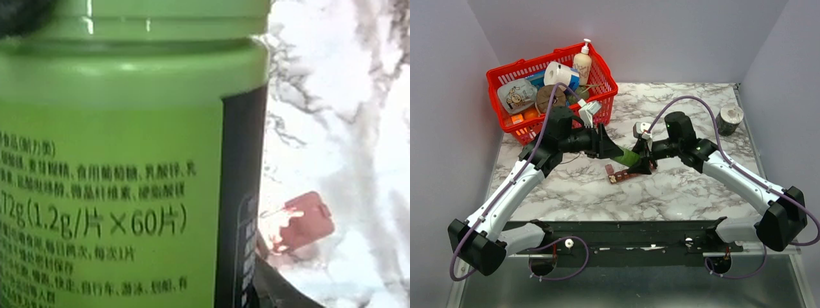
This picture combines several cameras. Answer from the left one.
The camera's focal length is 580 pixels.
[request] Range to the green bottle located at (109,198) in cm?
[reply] Approx. 8.1 cm.
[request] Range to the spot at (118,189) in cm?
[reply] Approx. 8.1 cm.
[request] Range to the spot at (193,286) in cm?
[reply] Approx. 9.0 cm.
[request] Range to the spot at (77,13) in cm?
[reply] Approx. 7.4 cm.
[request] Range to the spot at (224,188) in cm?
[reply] Approx. 8.9 cm.
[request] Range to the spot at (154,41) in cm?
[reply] Approx. 7.8 cm.
